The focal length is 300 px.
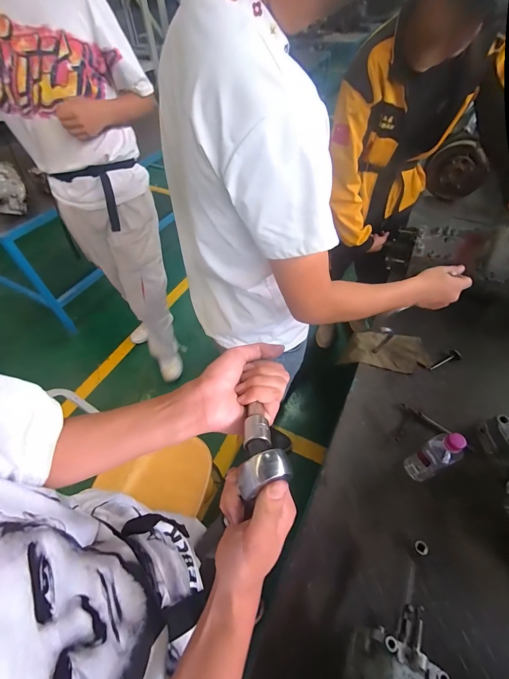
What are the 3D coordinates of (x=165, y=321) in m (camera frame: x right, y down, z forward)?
(-0.475, -0.096, 1.603)

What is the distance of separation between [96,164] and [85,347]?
1.65 m

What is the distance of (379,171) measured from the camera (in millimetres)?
1100

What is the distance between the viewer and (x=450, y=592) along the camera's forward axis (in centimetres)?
61.5

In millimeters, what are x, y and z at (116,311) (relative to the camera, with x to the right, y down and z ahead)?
(-1041, -212, 2267)

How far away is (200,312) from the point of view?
0.82 m

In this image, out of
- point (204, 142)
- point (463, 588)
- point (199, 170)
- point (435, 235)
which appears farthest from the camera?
point (435, 235)

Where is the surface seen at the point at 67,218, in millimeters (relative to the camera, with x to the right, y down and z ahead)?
(-755, -487, 1217)

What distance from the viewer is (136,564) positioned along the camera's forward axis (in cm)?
36.0

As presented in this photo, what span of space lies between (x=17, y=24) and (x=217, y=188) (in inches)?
36.48

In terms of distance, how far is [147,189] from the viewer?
1.18 m

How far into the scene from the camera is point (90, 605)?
27.2 cm

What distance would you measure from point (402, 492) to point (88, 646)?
2.223ft

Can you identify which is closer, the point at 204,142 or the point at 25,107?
the point at 204,142

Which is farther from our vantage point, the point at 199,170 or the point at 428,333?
the point at 428,333

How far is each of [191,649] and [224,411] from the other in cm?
20.6

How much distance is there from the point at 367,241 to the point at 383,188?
205 mm

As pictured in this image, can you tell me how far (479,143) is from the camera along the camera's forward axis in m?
1.31

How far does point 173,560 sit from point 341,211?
1092 mm

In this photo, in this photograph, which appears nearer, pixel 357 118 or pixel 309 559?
pixel 309 559

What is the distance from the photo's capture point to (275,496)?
23.1 cm

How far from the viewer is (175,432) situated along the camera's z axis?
285 millimetres

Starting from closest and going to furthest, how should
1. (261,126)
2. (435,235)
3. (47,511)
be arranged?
(47,511), (261,126), (435,235)
